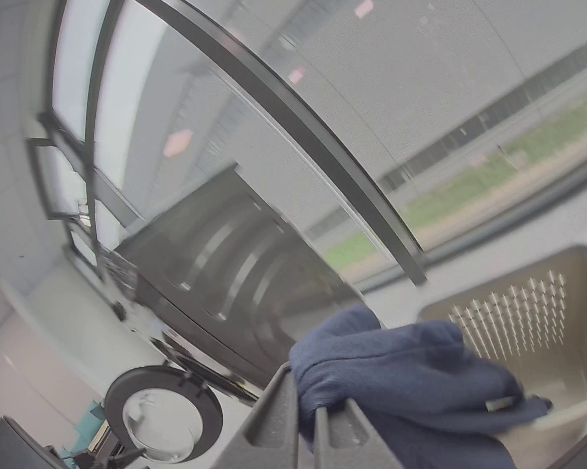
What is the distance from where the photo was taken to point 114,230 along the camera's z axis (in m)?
1.96

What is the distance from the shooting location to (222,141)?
99.4cm

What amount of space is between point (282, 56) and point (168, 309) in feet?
2.85

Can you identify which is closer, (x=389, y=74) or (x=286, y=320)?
(x=286, y=320)

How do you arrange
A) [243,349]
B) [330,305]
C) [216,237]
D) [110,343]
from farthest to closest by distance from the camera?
[110,343], [330,305], [216,237], [243,349]

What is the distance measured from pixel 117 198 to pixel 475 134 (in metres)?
2.27

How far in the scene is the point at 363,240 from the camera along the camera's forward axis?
1036 mm

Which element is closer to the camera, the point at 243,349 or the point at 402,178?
the point at 243,349

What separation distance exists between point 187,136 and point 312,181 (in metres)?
0.70

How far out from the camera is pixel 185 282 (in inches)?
13.88

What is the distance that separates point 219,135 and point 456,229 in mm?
1171

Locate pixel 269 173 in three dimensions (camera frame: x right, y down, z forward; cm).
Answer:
(-11.4, -28.7, 100.6)

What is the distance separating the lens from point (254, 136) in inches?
36.26

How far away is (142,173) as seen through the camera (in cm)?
131.8

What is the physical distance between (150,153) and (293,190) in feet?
3.13

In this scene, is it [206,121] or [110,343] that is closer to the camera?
[206,121]

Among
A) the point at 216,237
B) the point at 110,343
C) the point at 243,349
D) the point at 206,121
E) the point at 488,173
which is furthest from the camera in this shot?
the point at 110,343

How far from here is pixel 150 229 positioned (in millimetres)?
349

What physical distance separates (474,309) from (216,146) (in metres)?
1.17

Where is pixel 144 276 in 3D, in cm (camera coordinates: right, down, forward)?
(-24.1, 6.5, 31.0)

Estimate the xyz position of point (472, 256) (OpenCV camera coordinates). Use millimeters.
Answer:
(730, 80, 732)

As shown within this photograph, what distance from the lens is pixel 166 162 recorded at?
3.915ft

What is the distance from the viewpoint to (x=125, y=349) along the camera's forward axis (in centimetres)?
291.7
